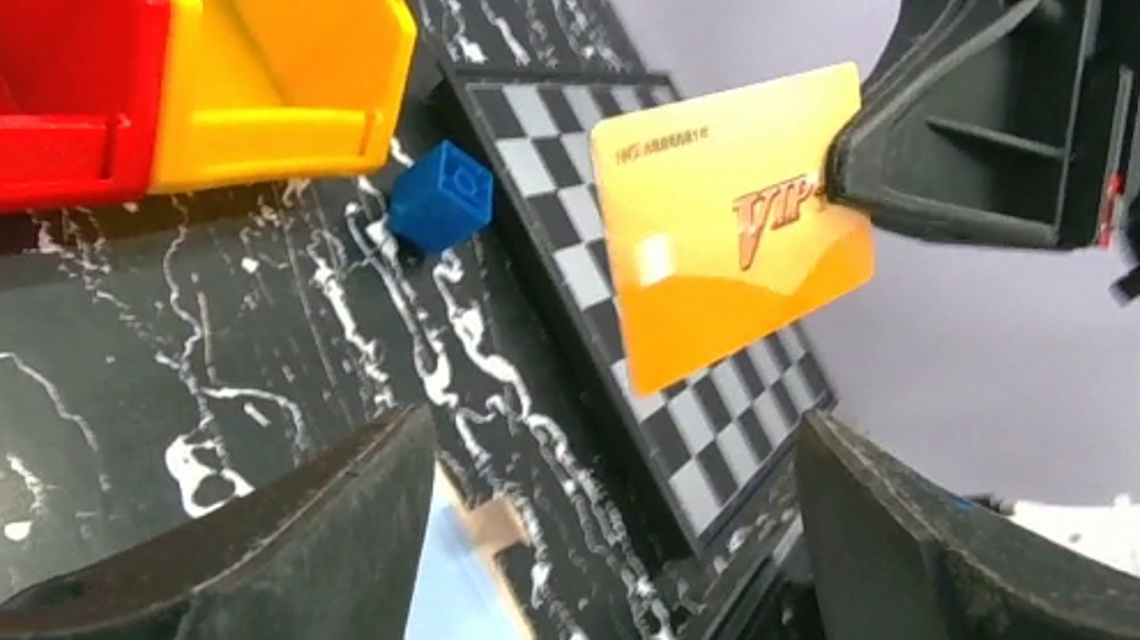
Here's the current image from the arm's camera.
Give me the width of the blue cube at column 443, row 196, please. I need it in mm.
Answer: Approx. 50 mm
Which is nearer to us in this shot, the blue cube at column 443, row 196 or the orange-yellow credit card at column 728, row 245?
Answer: The orange-yellow credit card
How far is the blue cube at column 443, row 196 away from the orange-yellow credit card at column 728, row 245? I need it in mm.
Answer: Approx. 253 mm
